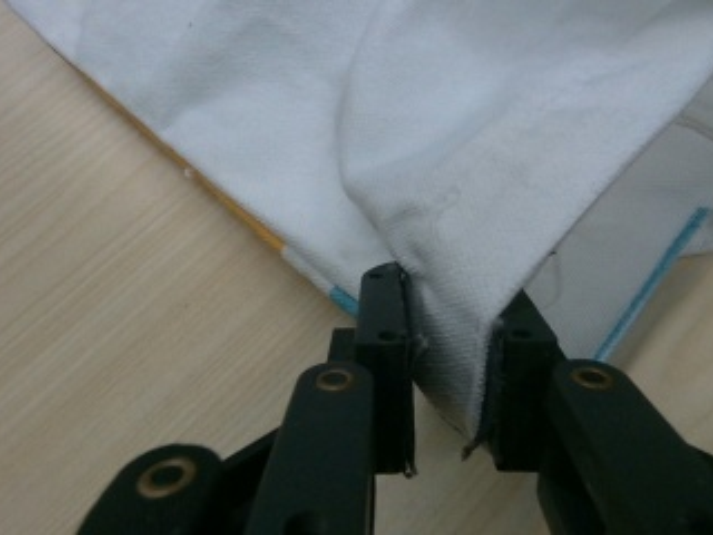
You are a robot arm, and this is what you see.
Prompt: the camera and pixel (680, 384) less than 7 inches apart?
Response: Yes

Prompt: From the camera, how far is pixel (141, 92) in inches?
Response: 7.4 inches

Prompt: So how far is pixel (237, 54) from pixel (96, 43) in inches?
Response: 2.8 inches

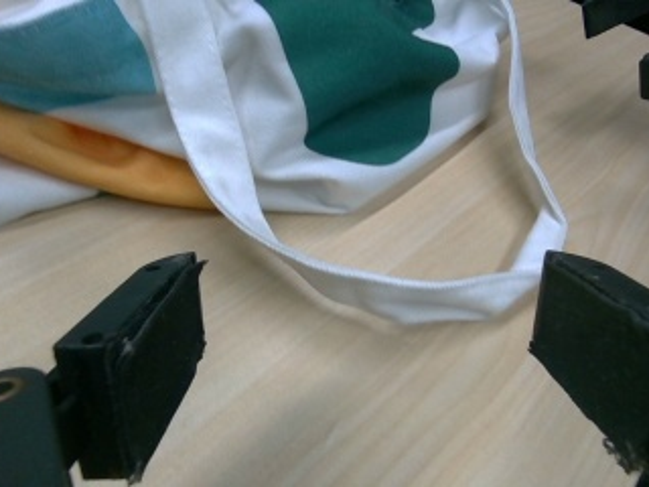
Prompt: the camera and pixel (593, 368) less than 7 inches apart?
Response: Yes

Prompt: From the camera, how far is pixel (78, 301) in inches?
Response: 6.2 inches

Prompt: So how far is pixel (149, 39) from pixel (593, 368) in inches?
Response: 6.8 inches

